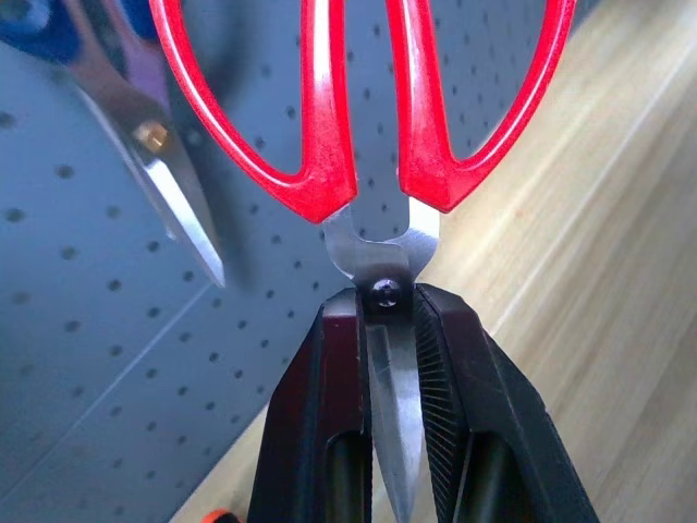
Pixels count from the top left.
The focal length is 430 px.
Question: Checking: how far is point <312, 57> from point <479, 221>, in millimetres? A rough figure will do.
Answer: 249

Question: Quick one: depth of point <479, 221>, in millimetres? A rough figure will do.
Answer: 309

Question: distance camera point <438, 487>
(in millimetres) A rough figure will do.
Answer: 73

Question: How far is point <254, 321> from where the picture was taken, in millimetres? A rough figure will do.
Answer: 265

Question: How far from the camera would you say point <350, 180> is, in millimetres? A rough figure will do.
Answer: 90

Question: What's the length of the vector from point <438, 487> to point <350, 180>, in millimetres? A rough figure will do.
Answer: 60

